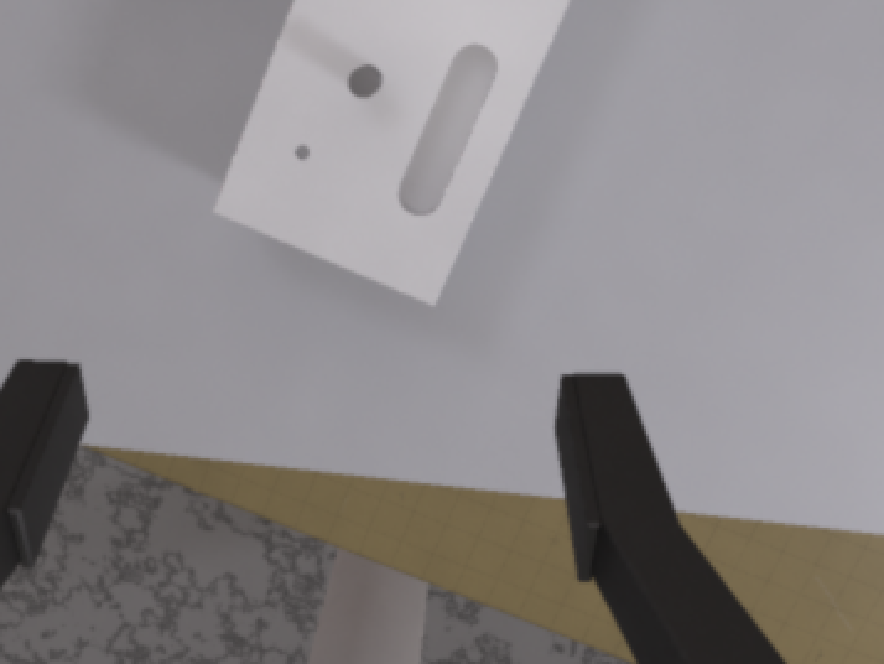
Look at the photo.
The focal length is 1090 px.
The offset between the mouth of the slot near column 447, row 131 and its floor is 1 cm.
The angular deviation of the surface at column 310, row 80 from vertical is 90 degrees.
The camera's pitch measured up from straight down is 17 degrees.
